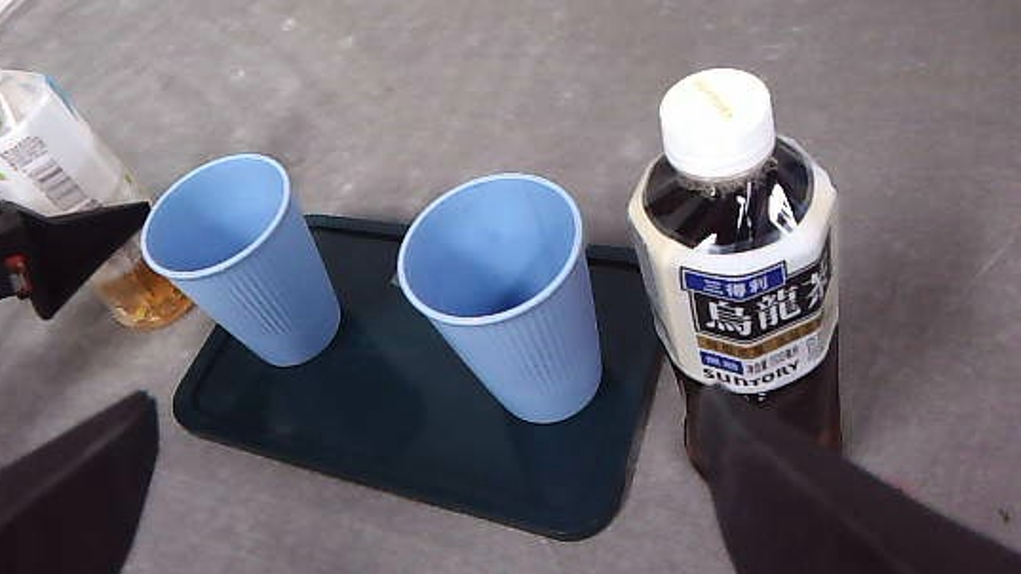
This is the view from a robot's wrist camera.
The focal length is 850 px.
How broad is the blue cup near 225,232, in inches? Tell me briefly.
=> Roughly 2.8 in.
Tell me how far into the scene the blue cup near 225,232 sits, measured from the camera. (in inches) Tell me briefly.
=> Roughly 18.9 in.
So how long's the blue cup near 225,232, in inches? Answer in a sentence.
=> It measures roughly 4.7 in.
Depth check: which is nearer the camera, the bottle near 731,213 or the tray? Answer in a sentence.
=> The bottle is nearer.
